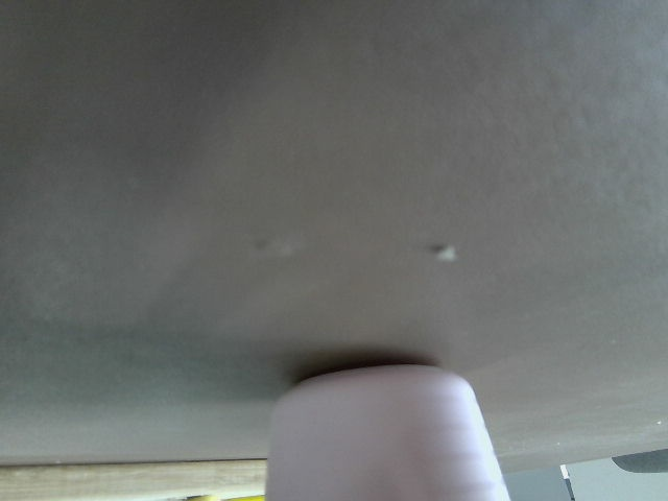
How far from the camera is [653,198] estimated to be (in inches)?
2.74

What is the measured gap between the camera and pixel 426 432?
0.116 meters

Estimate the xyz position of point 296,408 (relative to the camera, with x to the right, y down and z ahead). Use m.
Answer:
(-0.010, 0.041, 0.124)

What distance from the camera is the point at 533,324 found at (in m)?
0.115

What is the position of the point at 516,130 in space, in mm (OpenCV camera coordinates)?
(20, -13, 54)

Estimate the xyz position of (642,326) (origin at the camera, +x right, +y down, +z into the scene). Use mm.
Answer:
(80, 20, 126)

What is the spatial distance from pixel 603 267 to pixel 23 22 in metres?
0.093

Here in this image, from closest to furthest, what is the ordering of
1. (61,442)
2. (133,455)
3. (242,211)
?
(242,211) < (61,442) < (133,455)

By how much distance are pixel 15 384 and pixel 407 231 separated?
108mm

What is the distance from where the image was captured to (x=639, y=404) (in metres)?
0.254

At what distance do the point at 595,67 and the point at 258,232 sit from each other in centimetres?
4.4

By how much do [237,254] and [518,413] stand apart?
8.42 inches

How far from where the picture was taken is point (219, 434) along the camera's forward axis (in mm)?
208

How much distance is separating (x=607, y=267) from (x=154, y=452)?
222 millimetres

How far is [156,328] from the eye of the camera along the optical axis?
0.095 meters

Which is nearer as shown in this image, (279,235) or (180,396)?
(279,235)

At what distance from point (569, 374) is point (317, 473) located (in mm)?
104

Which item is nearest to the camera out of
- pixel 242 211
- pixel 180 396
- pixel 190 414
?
pixel 242 211

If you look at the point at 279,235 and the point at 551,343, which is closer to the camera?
the point at 279,235

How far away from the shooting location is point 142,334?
9.7 centimetres

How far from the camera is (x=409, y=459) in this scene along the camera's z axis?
112 millimetres

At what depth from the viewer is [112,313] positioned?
0.087 m

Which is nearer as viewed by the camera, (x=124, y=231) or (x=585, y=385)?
(x=124, y=231)
